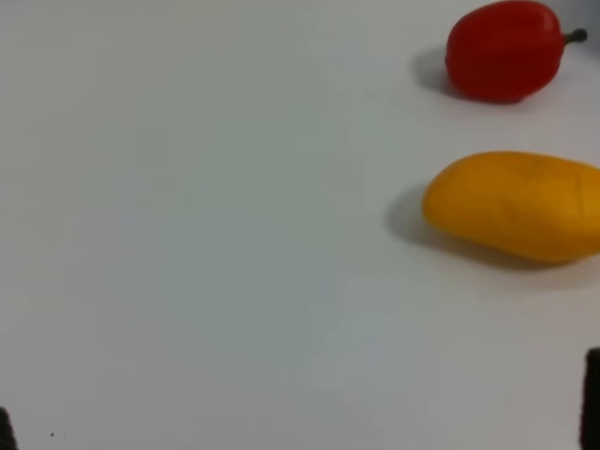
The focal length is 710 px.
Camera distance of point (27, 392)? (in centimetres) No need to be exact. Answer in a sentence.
I'd estimate 39 centimeters.

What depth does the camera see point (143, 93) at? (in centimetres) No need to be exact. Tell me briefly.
Roughly 56 centimeters from the viewpoint.

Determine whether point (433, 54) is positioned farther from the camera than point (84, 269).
Yes

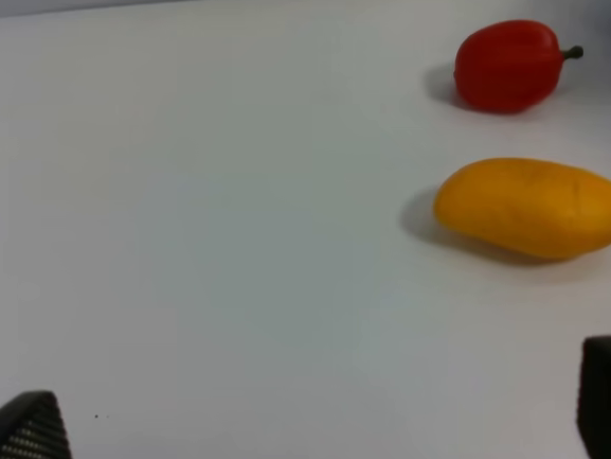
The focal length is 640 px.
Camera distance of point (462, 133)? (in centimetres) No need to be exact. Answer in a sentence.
I'd estimate 51 centimeters.

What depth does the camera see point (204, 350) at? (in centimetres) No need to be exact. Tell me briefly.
Roughly 40 centimeters from the viewpoint.

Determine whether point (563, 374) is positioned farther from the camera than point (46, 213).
No

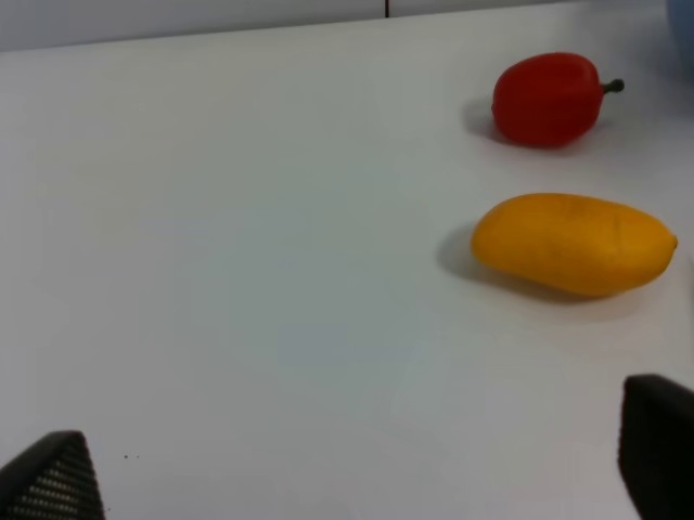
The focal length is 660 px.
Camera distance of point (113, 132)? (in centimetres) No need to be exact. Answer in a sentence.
I'd estimate 57 centimeters.

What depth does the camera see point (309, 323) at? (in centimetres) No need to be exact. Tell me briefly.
Roughly 43 centimeters from the viewpoint.

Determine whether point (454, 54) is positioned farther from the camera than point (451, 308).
Yes

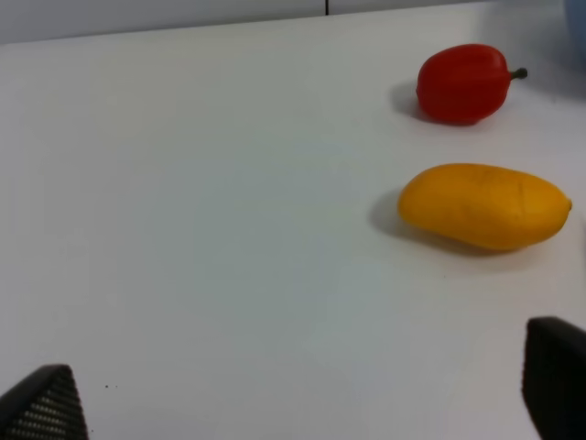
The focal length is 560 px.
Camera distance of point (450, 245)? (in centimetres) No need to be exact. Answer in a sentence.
I'd estimate 44 centimeters.

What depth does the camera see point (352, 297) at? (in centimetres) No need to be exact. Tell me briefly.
Roughly 41 centimeters from the viewpoint.

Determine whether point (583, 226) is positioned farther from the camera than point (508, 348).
Yes

